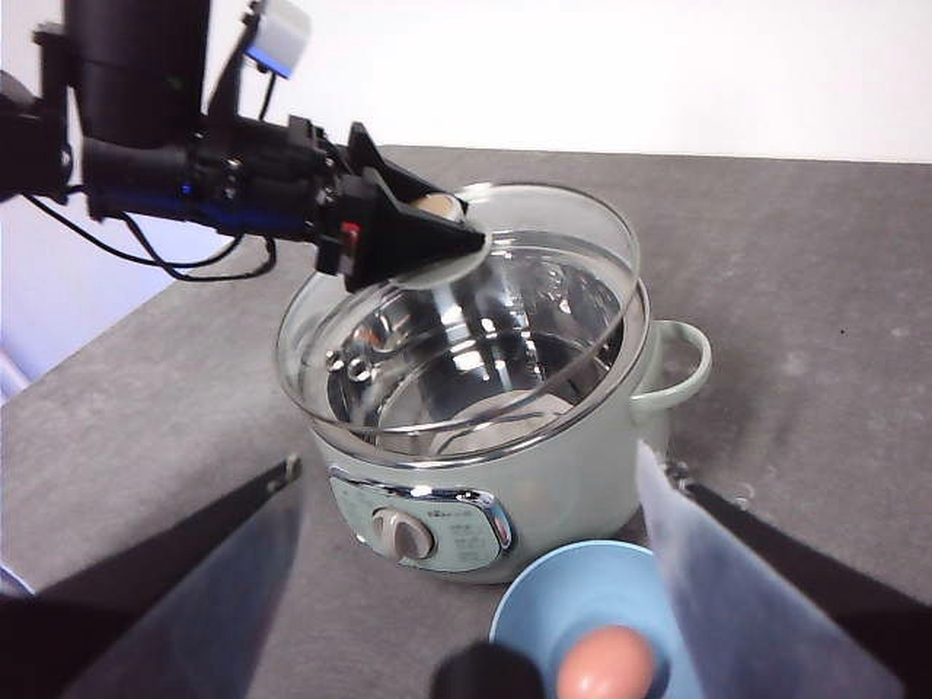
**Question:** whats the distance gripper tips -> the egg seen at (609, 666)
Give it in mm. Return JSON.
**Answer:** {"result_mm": 265}

